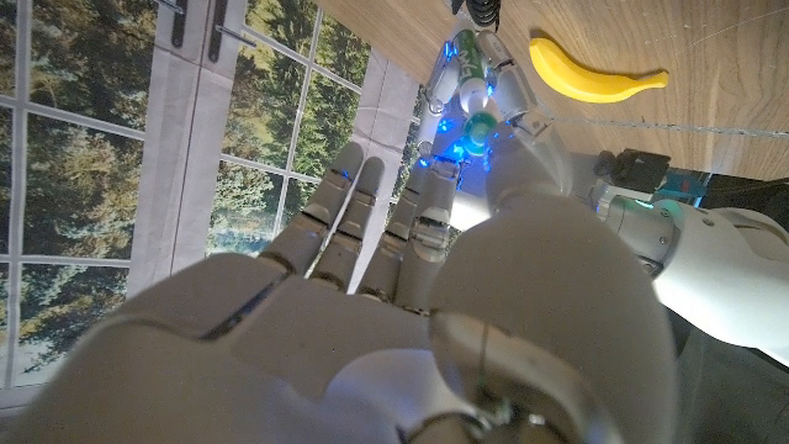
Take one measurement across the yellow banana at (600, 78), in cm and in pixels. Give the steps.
True span ≈ 15.1 cm
Edges: (531, 57), (640, 91)
Apparent span = √((640 − 531)² + (91 − 57)²) = 114 px
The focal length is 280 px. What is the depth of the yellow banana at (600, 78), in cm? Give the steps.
Depth = focal length × true span / apparent span = 280 × 15.1 / 114 = 37.1 cm
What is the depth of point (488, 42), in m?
0.185
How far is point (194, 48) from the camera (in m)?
0.422
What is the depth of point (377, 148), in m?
0.662
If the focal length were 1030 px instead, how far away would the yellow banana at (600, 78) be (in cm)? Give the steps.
Depth = focal length × true span / apparent span = 1030 × 15.1 / 114 = 136.4 cm
